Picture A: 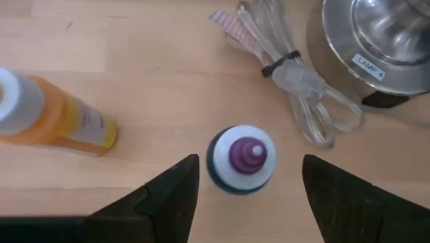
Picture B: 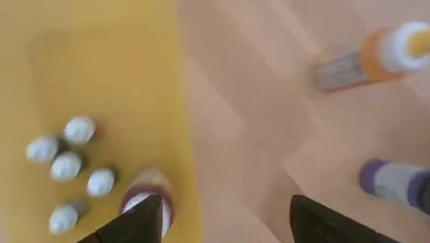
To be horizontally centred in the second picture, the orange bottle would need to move left.
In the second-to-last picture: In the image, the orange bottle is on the left.
